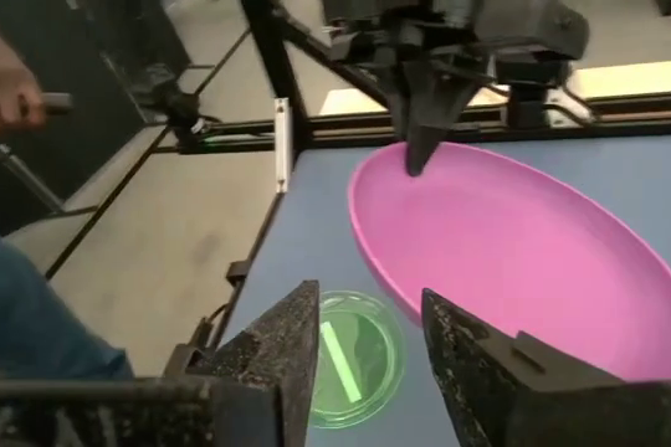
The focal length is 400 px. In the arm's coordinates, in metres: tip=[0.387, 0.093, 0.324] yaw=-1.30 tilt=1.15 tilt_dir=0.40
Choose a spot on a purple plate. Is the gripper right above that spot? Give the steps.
Purple plate: pixel (480, 231)
Going straight down, the gripper lands: below the image
Error right in the image: about 0.061 m
Error up in the image: about 0.126 m
Image right, in the arm's axes = (cos(yaw), sin(yaw)) = (cos(-1.30), sin(-1.30)) = (0.267, -0.964)
Image up, in the arm's axes = (-sin(yaw), cos(yaw)) = (0.964, 0.267)
Move = error right * image right + error up * image up = 0.061 * (0.267, -0.964) + 0.126 * (0.964, 0.267) = (0.138, -0.025) m
New position = tip + move = (0.387, 0.093) + (0.138, -0.025) = (0.525, 0.068) m
Distance to move = sqrt(0.138^2 + (-0.025)^2) = 0.140 m
Lined up (within 0.02 m)? 0.140 >= 0.02, so no
